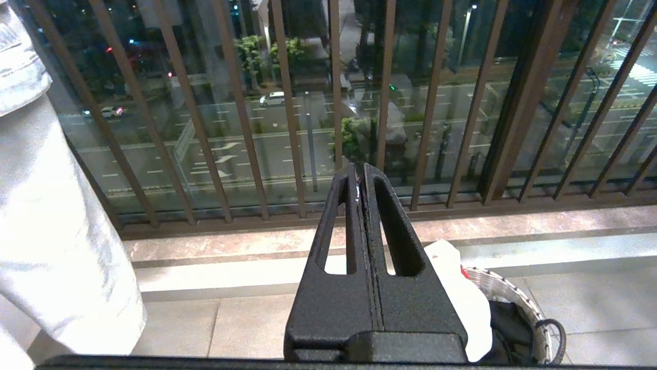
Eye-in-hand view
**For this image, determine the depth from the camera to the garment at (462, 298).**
Close to 79.0 cm.

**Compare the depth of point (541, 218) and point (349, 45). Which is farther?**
The more distant is point (541, 218).

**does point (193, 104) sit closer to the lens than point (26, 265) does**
Nope

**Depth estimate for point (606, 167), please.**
109.1 cm, roughly.

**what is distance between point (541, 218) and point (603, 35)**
The distance is about 60.0 cm.

